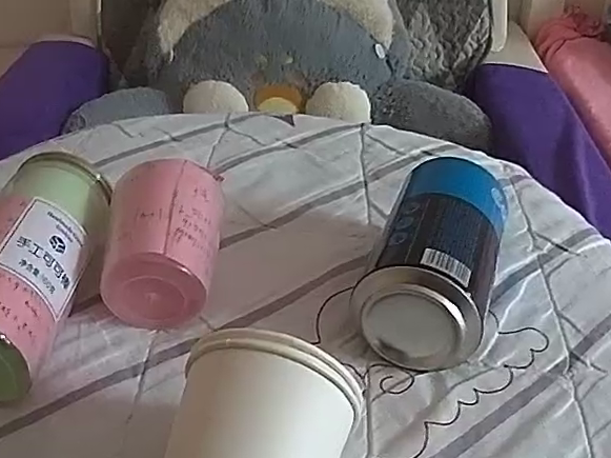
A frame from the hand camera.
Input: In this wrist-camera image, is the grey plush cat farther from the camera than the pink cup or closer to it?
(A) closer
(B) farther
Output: B
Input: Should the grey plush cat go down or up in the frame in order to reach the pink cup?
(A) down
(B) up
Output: A
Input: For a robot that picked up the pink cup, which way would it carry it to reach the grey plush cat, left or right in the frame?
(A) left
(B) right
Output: B
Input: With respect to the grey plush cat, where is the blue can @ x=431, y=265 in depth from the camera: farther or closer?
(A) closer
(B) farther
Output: A
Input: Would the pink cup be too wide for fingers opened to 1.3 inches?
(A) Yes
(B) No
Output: A
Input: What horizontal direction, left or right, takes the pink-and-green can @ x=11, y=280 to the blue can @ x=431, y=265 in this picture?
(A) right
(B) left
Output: A
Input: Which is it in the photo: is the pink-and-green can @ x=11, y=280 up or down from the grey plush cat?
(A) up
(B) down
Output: B
